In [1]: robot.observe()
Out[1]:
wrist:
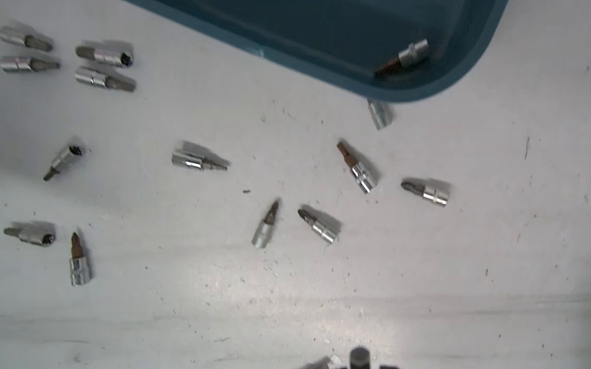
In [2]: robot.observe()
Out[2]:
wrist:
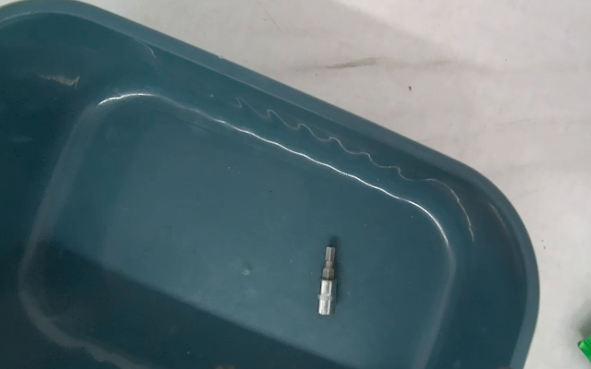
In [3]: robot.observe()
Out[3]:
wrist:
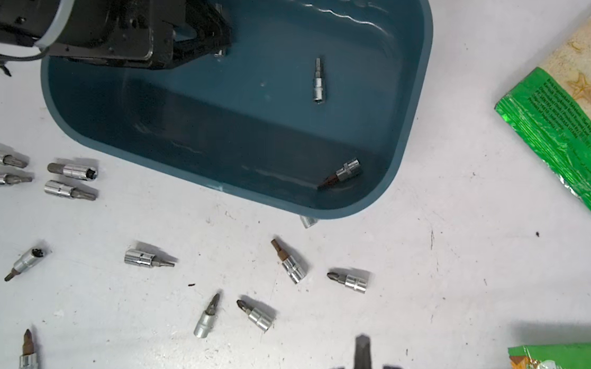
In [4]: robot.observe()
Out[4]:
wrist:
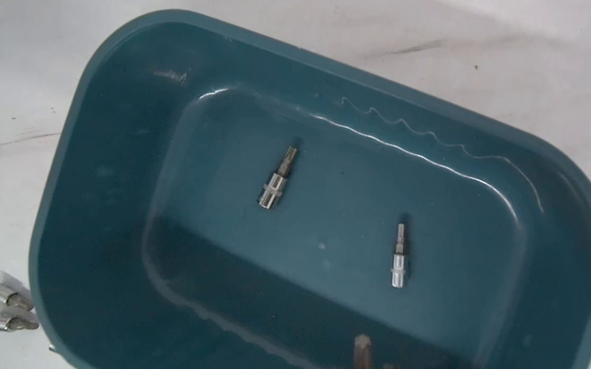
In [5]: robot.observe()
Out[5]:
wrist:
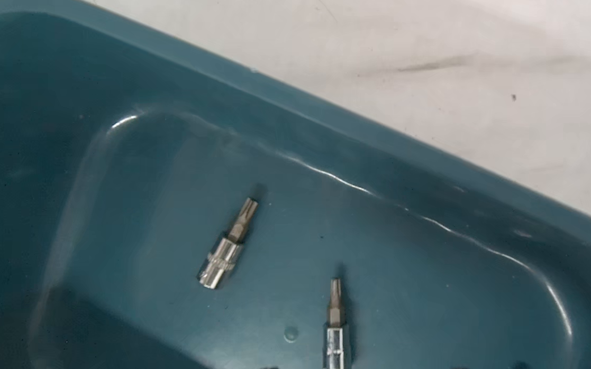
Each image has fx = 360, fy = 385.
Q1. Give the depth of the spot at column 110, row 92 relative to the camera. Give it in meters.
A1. About 0.161 metres

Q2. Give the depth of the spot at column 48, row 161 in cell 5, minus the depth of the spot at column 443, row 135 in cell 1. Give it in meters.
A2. -0.061 metres

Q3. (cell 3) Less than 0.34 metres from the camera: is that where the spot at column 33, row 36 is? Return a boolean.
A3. True

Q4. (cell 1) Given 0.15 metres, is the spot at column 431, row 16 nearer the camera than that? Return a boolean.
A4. False

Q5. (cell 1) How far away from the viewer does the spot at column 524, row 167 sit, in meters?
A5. About 0.216 metres

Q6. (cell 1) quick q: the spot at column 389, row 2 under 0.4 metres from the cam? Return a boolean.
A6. True

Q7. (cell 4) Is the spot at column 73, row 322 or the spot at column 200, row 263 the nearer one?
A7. The spot at column 73, row 322

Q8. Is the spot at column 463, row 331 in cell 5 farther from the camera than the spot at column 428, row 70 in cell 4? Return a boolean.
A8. False

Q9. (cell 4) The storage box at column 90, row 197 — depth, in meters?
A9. About 0.215 metres

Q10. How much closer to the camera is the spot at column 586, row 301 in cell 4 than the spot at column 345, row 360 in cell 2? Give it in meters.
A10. 0.074 metres

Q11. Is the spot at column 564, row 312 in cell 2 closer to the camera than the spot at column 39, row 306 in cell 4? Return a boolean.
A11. True

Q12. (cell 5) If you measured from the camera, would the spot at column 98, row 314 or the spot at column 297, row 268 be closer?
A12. The spot at column 297, row 268

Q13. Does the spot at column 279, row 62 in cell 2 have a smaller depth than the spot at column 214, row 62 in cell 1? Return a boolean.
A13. True

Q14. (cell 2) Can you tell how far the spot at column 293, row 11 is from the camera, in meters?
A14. About 0.206 metres

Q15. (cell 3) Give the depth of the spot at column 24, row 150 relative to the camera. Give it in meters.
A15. About 0.350 metres

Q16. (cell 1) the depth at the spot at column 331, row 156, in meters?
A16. About 0.251 metres

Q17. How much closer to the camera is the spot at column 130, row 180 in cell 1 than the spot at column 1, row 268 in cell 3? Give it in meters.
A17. 0.055 metres

